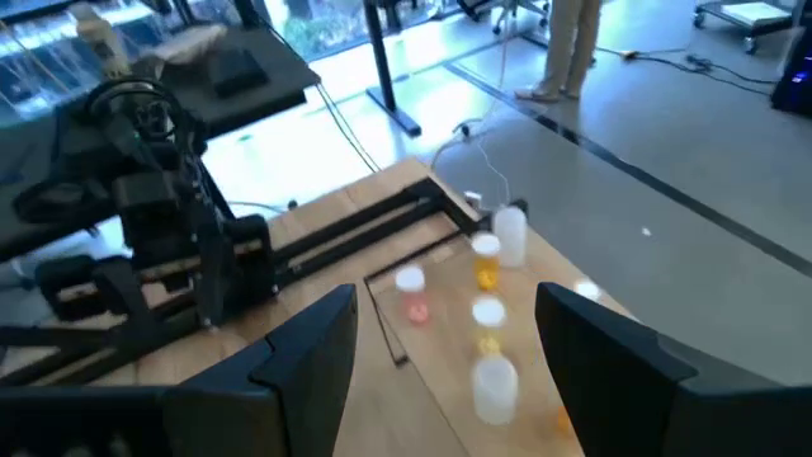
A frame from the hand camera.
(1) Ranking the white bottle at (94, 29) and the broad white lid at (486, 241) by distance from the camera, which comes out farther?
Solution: In this photo, of the white bottle at (94, 29) and the broad white lid at (486, 241), the more distant one is the white bottle.
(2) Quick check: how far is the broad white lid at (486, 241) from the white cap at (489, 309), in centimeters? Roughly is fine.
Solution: A straight line from the broad white lid at (486, 241) to the white cap at (489, 309) would be 7cm long.
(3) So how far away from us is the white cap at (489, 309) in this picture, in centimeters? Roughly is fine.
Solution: In this image, the depth of the white cap at (489, 309) is roughly 33cm.
